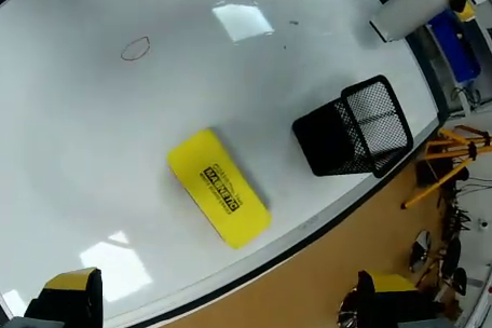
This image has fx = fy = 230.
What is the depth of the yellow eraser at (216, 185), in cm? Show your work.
Actual span ≈ 10.9 cm
Edge pixels: (185, 140), (253, 238)
Span in the image = √((253 − 185)² + (238 − 140)²) = 119 px
Depth = focal length × actual span / span in the image = 230 × 10.9 / 119 = 21.1 cm
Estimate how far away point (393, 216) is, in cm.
125.6
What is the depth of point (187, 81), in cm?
22.7
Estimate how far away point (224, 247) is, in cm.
22.7
